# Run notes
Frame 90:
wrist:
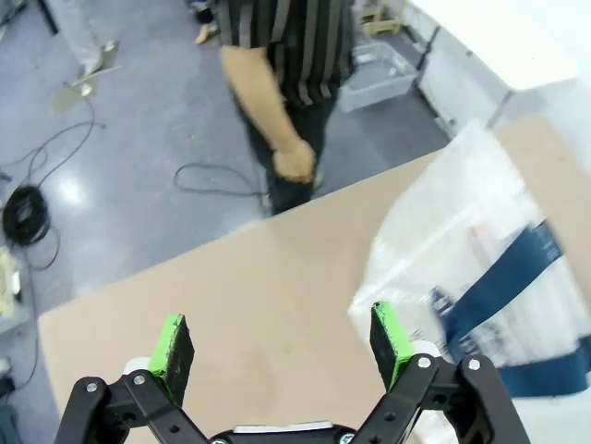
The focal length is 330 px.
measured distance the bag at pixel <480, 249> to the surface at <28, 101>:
2989 millimetres.
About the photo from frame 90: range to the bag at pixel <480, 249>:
296 millimetres.
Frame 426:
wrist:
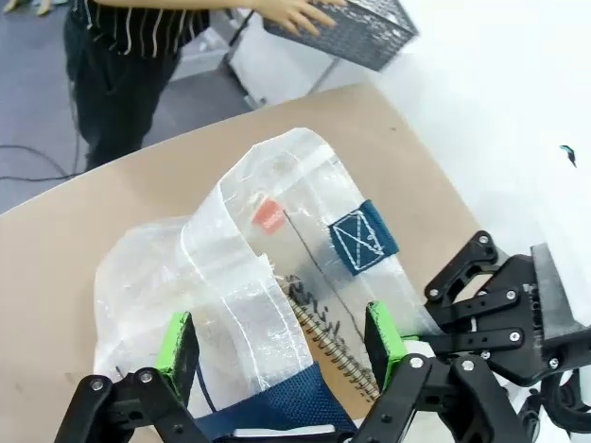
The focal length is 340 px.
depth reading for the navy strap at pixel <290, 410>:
131 millimetres.
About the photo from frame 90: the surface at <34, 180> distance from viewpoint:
1613 millimetres.
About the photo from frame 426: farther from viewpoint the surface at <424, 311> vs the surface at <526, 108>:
The surface at <526, 108>.
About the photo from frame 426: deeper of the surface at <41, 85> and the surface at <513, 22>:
The surface at <41, 85>.
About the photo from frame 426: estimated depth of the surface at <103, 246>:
335 millimetres.
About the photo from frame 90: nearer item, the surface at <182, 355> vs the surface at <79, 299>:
The surface at <182, 355>.
